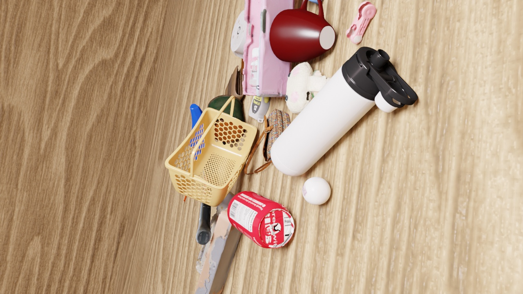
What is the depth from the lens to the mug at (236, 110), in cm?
89.9
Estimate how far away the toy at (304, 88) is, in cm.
62.4
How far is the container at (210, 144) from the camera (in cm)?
75.1
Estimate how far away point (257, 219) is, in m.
0.609
